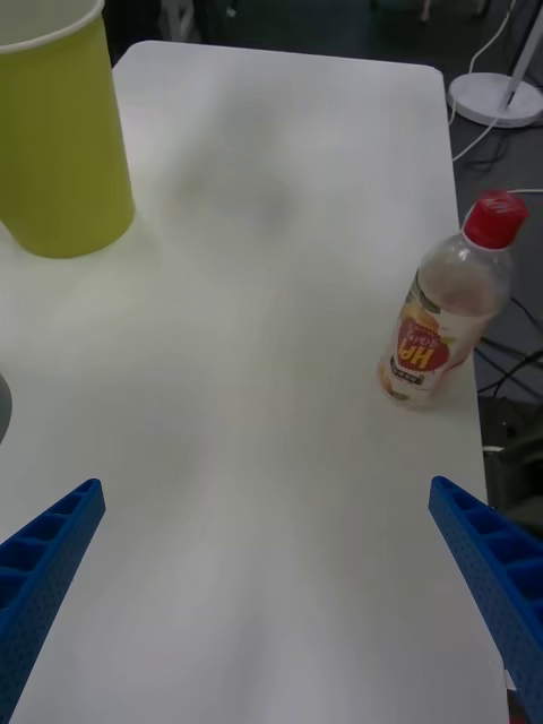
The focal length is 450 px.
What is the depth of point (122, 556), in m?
0.35
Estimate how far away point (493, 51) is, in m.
2.53
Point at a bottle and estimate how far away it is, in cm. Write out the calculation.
Pixel: (455, 292)
Edges: (417, 271), (489, 322)
Apparent size = √((489 - 417)² + (322 - 271)²) = 88 px
Real size ≈ 6.4 cm
Depth = focal length · real size / apparent size = 450 · 6.4 / 88 = 32.7 cm
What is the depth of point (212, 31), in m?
2.60
